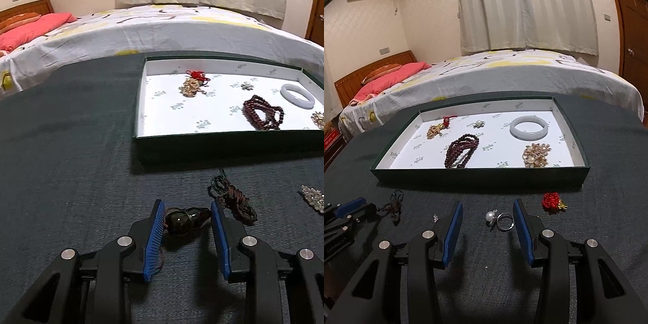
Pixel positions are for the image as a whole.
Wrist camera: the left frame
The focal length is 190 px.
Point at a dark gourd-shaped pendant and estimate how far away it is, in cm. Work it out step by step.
Position in the image: (187, 220)
Edges: (187, 208), (189, 232)
Apparent size = √((189 - 187)² + (232 - 208)²) = 24 px
Real size ≈ 1.6 cm
Depth = focal length · real size / apparent size = 190 · 1.6 / 24 = 12.7 cm
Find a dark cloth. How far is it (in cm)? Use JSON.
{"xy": [49, 175], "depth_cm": 15.7}
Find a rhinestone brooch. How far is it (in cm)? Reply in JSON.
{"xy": [316, 200], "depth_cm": 14.8}
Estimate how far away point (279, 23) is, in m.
1.487
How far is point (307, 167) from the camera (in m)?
0.183
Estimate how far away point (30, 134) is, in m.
0.196
